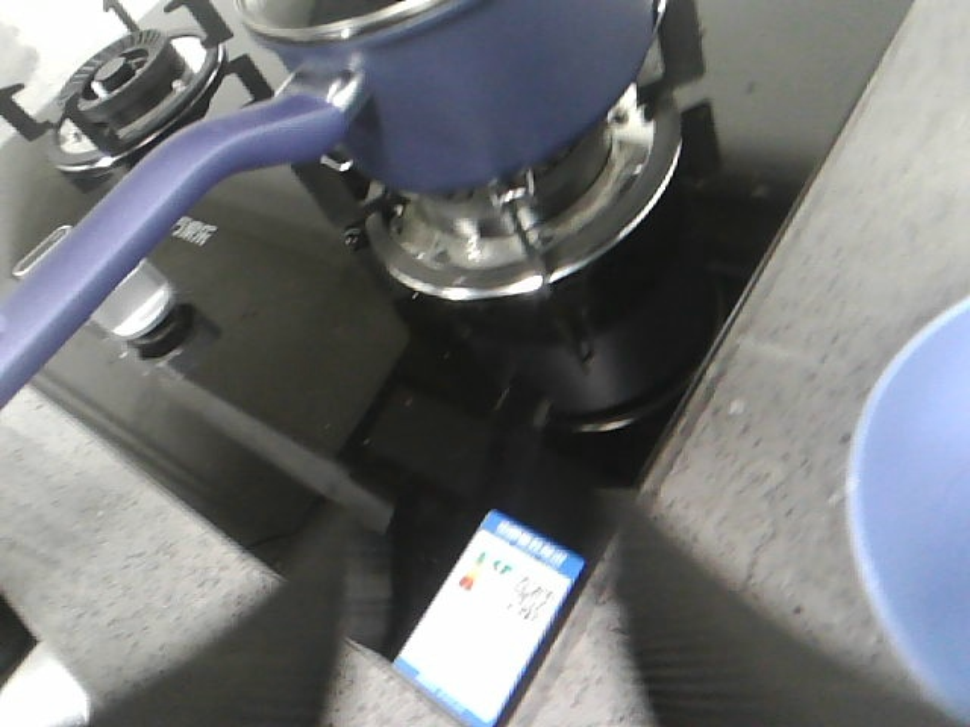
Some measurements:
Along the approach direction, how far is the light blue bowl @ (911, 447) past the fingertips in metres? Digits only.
0.089
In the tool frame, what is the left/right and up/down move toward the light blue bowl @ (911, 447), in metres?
0.120 right and 0.030 down
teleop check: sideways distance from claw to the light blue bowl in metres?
0.120 right
